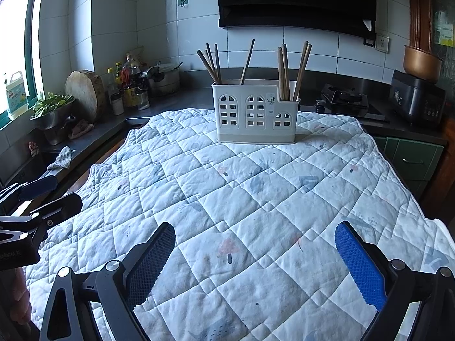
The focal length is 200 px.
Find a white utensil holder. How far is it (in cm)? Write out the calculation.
Position in the image: (251, 114)
Opposite edges: (215, 112), (297, 112)
Size in pixels = 297 - 215 = 82 px
Actual size ≈ 18.6 cm
Depth = focal length · actual size / size in pixels = 200 · 18.6 / 82 = 45.4 cm
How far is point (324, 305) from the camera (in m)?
0.171
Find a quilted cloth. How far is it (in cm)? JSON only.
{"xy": [254, 286], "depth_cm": 19.7}
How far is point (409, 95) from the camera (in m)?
0.667
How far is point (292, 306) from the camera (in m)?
0.174
